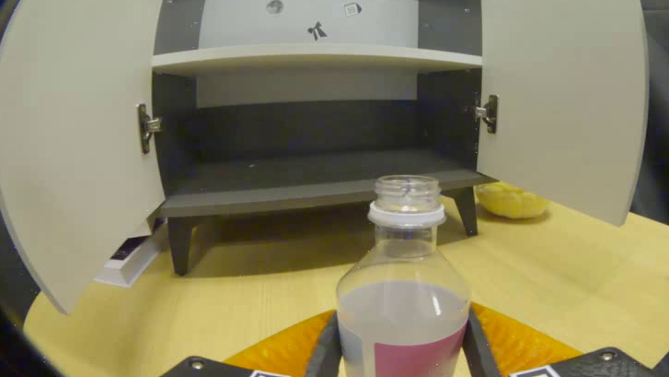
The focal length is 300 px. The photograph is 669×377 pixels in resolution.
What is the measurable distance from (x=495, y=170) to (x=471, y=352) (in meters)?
0.364

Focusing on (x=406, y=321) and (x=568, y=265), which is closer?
(x=406, y=321)

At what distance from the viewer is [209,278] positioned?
1.257 feet

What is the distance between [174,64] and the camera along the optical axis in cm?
30.1

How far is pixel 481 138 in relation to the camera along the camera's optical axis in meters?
0.413

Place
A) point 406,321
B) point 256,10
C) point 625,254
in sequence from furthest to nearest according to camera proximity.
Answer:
point 256,10 > point 625,254 > point 406,321

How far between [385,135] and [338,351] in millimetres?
595

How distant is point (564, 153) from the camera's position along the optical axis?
0.260 meters

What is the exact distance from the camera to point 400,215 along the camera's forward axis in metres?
0.105

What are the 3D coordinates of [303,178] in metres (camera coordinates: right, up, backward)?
(-0.048, 0.017, -0.448)

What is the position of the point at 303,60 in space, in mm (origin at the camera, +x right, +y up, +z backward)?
(-51, 203, -381)

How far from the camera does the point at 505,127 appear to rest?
0.355m

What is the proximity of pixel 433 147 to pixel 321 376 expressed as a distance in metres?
0.558

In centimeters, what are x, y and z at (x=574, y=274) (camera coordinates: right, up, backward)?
(33.8, -15.7, -30.7)

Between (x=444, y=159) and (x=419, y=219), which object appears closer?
(x=419, y=219)

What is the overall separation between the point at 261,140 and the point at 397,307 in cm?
55.3

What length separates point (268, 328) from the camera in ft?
0.968

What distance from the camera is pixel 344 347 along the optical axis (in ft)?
0.392

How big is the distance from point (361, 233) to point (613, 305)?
423mm

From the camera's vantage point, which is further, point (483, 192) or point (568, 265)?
point (483, 192)

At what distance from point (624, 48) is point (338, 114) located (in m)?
0.545

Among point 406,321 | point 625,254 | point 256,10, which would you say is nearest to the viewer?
point 406,321

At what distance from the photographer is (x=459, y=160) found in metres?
0.485
